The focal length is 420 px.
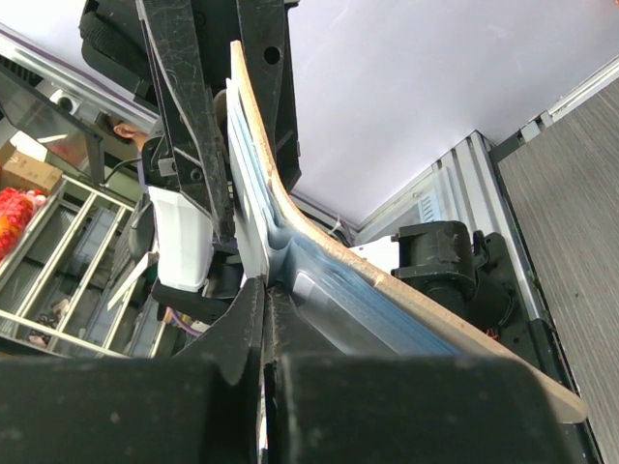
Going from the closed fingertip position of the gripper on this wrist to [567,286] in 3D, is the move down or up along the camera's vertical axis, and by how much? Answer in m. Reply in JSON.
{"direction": "down", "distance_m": 0.036}

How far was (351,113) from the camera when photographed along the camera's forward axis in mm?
682

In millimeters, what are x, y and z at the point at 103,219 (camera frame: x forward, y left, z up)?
(4001, 2052, 121)

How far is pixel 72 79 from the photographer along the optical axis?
2.069 feet

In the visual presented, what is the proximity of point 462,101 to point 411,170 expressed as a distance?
146 mm

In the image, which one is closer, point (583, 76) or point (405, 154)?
point (583, 76)

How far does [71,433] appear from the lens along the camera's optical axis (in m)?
0.03

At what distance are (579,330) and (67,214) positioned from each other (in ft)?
14.39

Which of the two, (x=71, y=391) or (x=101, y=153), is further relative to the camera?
(x=101, y=153)

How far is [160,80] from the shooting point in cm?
18.4

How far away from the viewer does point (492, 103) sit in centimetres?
65.8

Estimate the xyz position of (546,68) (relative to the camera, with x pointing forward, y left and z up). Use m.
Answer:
(0.612, -0.329, 0.228)

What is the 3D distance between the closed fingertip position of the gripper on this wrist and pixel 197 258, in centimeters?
32.1

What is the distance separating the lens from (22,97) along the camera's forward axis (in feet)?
1.82

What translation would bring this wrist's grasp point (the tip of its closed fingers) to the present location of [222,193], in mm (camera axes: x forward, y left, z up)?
(19, 18, 35)

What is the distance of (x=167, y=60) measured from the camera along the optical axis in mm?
173

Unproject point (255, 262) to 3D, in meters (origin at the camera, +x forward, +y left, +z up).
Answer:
(0.150, 0.020, -0.011)

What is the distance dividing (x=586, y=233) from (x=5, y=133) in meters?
4.89

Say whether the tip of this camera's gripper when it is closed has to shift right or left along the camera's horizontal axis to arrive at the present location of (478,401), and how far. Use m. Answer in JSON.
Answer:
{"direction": "right", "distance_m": 0.030}

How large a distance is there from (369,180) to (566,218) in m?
0.35

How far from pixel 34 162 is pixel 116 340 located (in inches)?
72.35

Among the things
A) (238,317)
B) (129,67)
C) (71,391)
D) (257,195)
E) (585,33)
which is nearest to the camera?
(71,391)

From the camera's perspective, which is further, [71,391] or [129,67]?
[129,67]

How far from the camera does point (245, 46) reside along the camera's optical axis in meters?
0.18

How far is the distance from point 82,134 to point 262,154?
1.741ft

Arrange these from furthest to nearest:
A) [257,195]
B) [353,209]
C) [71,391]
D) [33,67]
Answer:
1. [353,209]
2. [33,67]
3. [257,195]
4. [71,391]

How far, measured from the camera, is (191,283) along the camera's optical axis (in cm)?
48.2
